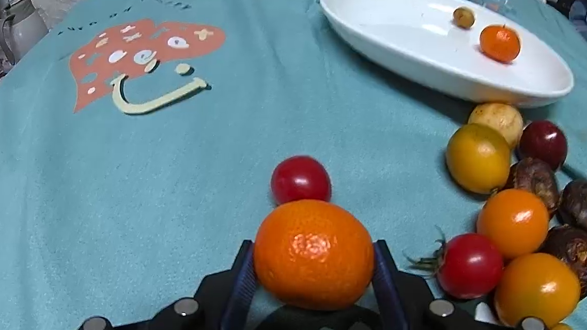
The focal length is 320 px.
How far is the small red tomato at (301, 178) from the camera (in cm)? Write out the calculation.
True size: about 2.8 cm
Edge pixels: (271, 180), (328, 177)
Size in pixels = sqrt((328 - 271)^2 + (180 - 177)^2) = 57 px
Depth = focal length * true size / size in pixels = 320 * 2.8 / 57 = 15.7 cm
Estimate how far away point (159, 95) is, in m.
0.196
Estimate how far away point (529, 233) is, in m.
0.123
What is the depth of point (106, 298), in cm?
11.2
